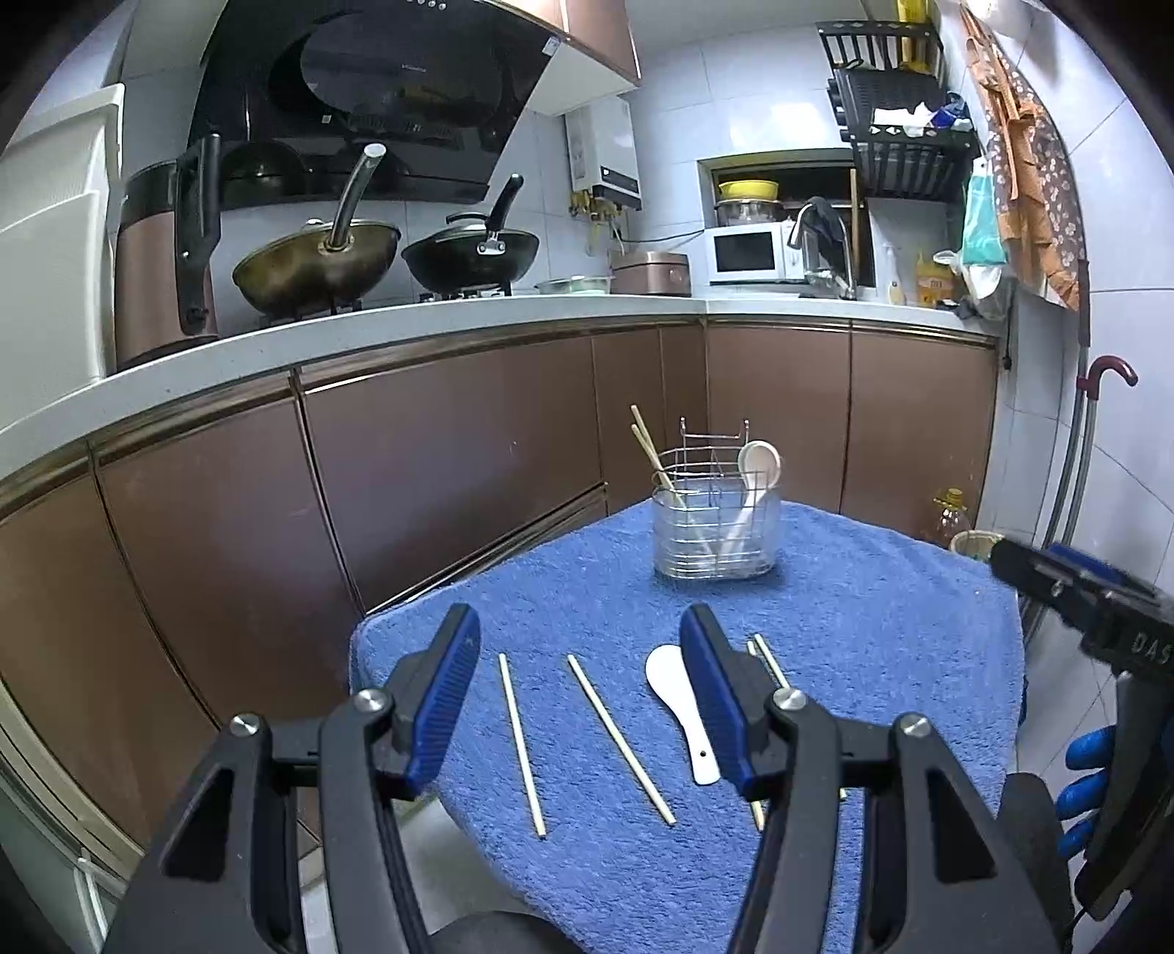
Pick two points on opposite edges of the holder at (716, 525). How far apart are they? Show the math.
Actual size: about 13.8 cm
Edges: (652, 498), (778, 498)
Size in pixels = 778 - 652 = 126 px
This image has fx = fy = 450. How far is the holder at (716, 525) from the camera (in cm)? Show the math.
Depth = focal length * actual size / size in pixels = 450 * 13.8 / 126 = 49.3 cm
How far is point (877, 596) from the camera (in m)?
0.412
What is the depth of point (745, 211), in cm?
149.6
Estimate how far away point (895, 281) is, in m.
1.197
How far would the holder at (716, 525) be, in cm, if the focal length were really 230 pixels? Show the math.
Depth = focal length * actual size / size in pixels = 230 * 13.8 / 126 = 25.2 cm
